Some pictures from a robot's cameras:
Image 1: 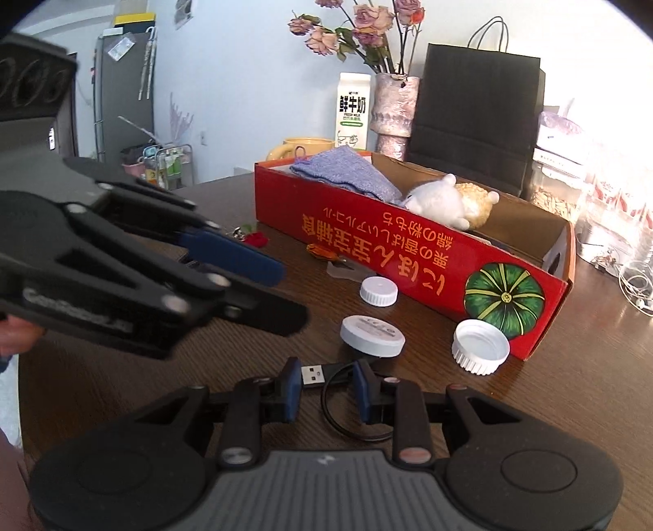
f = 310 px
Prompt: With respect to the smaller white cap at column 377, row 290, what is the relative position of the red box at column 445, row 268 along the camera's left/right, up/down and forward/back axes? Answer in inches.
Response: 2 to the right; 1 up; 1 back

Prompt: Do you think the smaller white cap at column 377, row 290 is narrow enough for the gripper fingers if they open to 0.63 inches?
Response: Nope

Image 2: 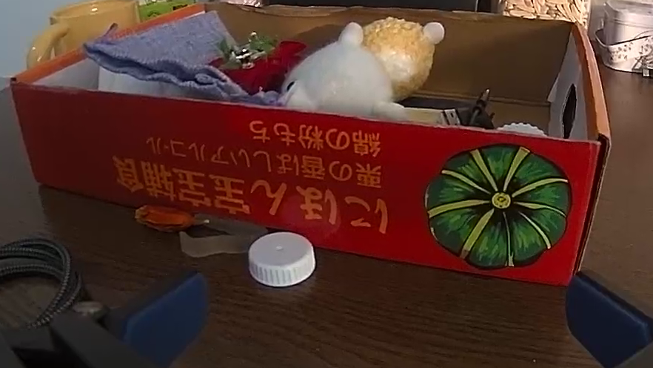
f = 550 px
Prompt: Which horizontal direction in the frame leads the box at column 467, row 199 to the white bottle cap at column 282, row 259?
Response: left

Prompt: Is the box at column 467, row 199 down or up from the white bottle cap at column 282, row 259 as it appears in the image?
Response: up

